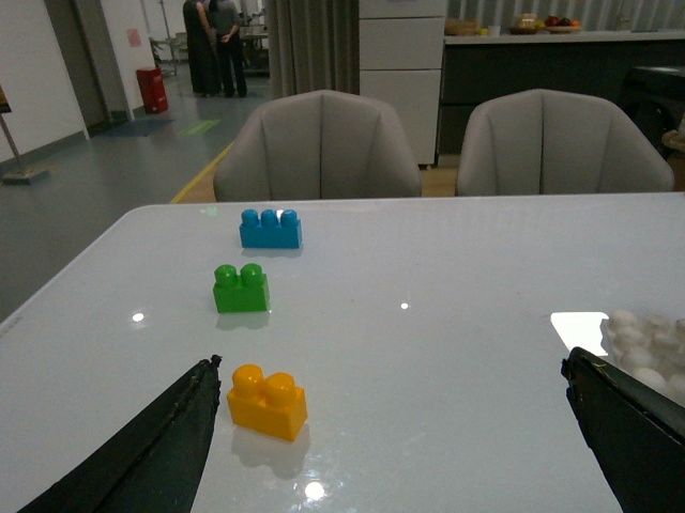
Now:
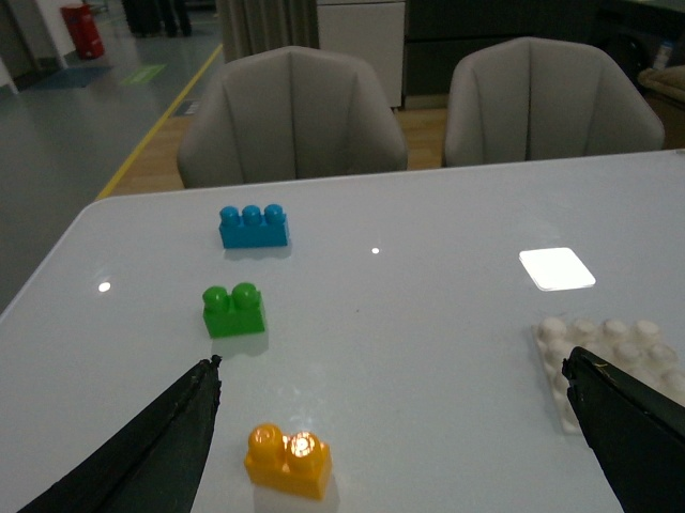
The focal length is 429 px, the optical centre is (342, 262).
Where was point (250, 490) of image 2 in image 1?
[232, 429]
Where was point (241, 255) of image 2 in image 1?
[256, 253]
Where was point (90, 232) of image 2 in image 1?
[129, 230]
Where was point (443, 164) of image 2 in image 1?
[455, 194]
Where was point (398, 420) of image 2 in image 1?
[376, 386]
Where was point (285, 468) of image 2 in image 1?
[262, 403]
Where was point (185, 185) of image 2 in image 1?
[218, 200]
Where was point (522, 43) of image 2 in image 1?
[535, 93]
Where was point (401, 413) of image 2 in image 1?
[380, 381]
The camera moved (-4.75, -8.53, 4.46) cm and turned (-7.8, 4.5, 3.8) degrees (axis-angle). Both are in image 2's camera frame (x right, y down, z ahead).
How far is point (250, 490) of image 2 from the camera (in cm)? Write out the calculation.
In image 1: (232, 429)
Lens distortion: small
Corrected for the turn = (232, 429) rotated by (7.8, -4.5, -3.8) degrees = (210, 375)
Disparity in y = 375 − 490 = -115 px
Pixels from centre = 375 − 262 = 113 px
Depth = (focal length × move down − pixels from centre × move ahead) ÷ disparity = (429 × (-8.53) − 113 × 4.46) ÷ (-115) = (-3659.37 − 503.98) ÷ (-115) = -4163.35 ÷ (-115) = 36.2 cm
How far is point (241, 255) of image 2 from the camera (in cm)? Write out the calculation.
In image 1: (256, 253)
Lens distortion: small
Corrected for the turn = (256, 253) rotated by (7.8, -4.5, -3.8) degrees = (217, 200)
Disparity in y = 200 − 255 = -55 px
Pixels from centre = 200 − 262 = -62 px
Depth = (focal length × move down − pixels from centre × move ahead) ÷ disparity = (429 × (-8.53) − (-62) × 4.46) ÷ (-55) = (-3659.37 − (-276.52)) ÷ (-55) = -3382.85 ÷ (-55) = 61.5 cm
